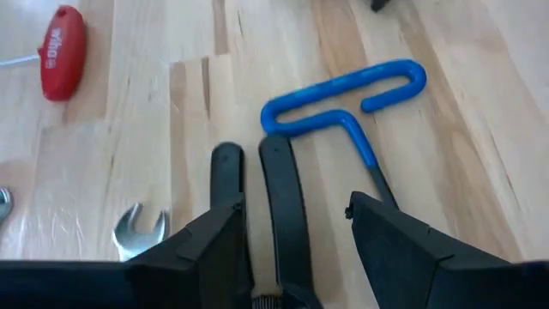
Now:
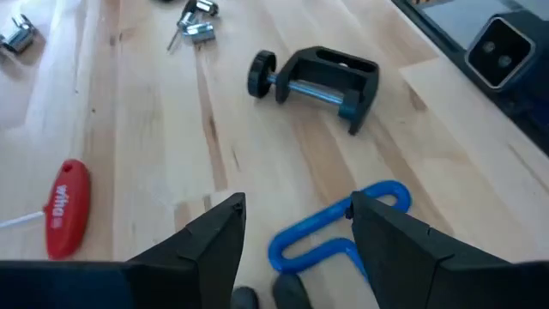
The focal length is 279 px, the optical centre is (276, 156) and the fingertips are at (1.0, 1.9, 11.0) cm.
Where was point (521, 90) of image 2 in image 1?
out of view
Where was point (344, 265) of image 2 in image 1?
[339, 138]
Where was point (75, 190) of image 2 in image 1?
[69, 36]
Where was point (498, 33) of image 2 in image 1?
out of view
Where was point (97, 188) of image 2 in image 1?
[93, 39]
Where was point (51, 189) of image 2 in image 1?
[46, 32]
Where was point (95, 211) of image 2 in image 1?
[91, 61]
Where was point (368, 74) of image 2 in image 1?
out of view
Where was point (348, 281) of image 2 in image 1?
[340, 152]
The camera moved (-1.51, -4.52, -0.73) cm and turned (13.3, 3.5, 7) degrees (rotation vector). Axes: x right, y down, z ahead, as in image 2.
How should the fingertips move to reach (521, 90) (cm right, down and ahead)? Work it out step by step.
In image 1: out of view, so can't triangulate
Estimated depth ≈ 21.4 cm
Right of the camera ≈ 19.1 cm
Down from the camera ≈ -5.2 cm
From the fingertips = (right, down, depth) − fingertips = (19.1, -5.2, 21.4) − (1.0, 1.9, 11.0) = (18.1, -7.1, 10.4) cm
Would closing now pinch that exact spot? no
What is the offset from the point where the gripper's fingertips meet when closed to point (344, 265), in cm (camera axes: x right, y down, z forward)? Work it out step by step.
In image 1: (339, 138)
Lens distortion: small
Without the rotation = (339, 138) rotated by (-13.3, -3.5, -7) degrees = (323, 196)
Parallax in y = 196 − 265 = -69 px
Pixels from centre = 196 − 156 = 40 px
Depth = (focal length × move down − pixels from centre × move ahead) ÷ parallax = (279 × (-4.52) − 40 × (-0.73)) ÷ (-69) = (-1261.08 − (-29.2)) ÷ (-69) = -1231.88 ÷ (-69) = 17.9 cm
Right of the camera = (x − centre x) × depth ÷ focal length = (344 − 276) × 17.9 ÷ 279 = 4.4 cm
Down from the camera = (y − centre y) × depth ÷ focal length = (265 − 156) × 17.9 ÷ 279 = 7.0 cm
From the fingertips = (right, down, depth) − fingertips = (4.4, 7.0, 17.9) − (1.0, 1.9, 11.0) = (3.4, 5.1, 6.9) cm
Would closing now pinch that exact spot? no
